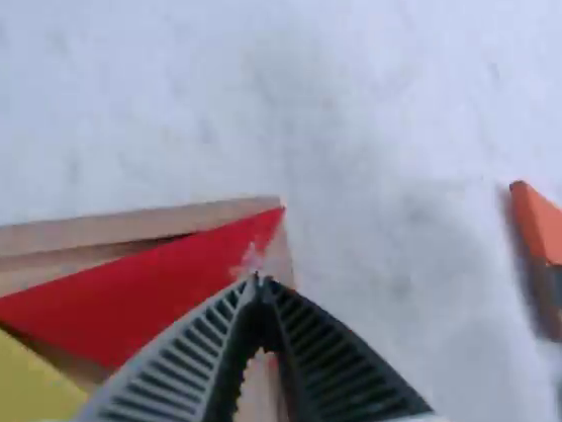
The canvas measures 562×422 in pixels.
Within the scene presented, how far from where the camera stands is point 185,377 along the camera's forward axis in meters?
0.089

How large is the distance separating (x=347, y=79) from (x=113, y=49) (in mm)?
92

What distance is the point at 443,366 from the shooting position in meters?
0.169

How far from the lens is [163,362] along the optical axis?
0.091 m

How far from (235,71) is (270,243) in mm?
71

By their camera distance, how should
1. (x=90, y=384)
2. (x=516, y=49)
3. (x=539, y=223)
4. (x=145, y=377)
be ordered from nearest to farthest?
(x=145, y=377), (x=90, y=384), (x=539, y=223), (x=516, y=49)

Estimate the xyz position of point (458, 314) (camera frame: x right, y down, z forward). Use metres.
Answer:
(0.068, 0.040, 0.176)

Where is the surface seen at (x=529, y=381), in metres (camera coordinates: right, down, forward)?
(0.095, 0.065, 0.175)

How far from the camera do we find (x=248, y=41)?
0.605ft

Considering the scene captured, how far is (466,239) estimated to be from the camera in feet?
0.607

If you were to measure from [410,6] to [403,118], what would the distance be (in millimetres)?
57

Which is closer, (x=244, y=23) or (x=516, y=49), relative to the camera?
(x=244, y=23)

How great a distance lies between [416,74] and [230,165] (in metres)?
0.095

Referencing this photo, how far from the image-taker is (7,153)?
15.2 cm

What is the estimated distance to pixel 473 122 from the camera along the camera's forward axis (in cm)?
20.1

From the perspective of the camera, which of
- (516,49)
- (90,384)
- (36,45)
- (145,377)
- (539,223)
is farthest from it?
(516,49)

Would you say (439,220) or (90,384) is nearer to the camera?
(90,384)

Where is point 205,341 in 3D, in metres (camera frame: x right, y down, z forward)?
(-0.016, 0.028, 0.097)

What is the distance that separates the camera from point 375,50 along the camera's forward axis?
0.198m

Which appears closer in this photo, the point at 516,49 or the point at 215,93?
the point at 215,93

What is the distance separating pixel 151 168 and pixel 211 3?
7.5 centimetres

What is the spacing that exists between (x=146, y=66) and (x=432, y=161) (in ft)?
0.394

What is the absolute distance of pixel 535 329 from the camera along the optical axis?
0.595 feet
